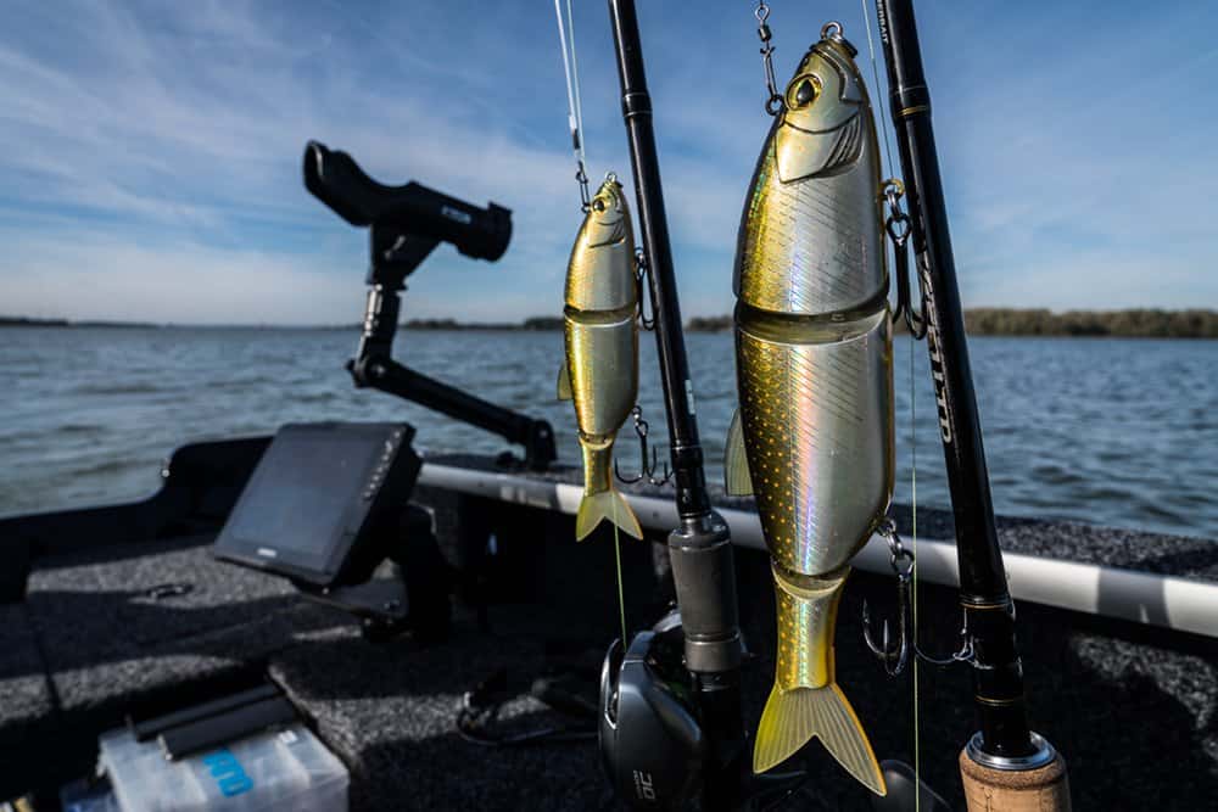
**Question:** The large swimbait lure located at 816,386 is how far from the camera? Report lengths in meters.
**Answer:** 0.270 m

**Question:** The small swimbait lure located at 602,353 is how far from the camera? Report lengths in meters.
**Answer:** 0.365 m

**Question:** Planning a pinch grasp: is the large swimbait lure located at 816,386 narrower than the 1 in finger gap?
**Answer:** No

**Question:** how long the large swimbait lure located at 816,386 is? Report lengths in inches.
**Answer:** 8.1 in

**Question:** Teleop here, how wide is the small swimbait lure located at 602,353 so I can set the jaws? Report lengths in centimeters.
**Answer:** 2.5 cm

